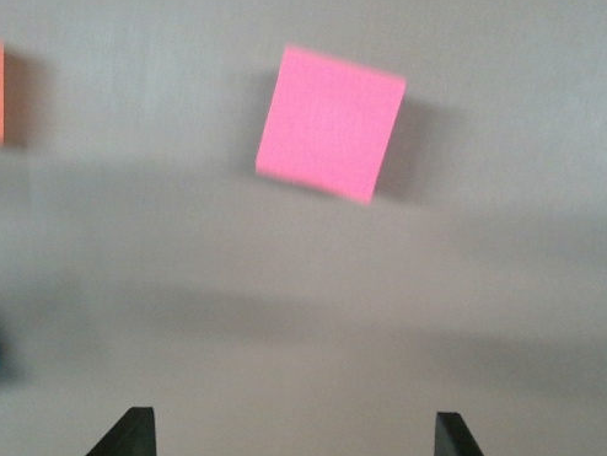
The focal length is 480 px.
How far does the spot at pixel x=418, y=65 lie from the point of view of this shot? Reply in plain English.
The estimated depth of the spot at pixel x=418, y=65 from the camera is 27.7 centimetres.
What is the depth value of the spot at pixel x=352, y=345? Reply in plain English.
The camera sees the spot at pixel x=352, y=345 at a depth of 31.2 centimetres.
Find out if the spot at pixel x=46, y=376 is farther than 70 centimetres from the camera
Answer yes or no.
no
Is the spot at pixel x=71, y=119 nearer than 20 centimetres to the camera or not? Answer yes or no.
no
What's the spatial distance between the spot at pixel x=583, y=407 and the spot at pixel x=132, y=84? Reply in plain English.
From the spot at pixel x=583, y=407 to the spot at pixel x=132, y=84 it is 35.4 centimetres.
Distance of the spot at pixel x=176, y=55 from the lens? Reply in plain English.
Relative to the camera, the spot at pixel x=176, y=55 sits at a depth of 29.9 centimetres.
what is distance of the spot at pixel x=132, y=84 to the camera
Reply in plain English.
From the viewpoint of this photo, the spot at pixel x=132, y=84 is 30.7 centimetres away.
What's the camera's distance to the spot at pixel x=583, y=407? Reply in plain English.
From the viewpoint of this photo, the spot at pixel x=583, y=407 is 29.3 centimetres away.
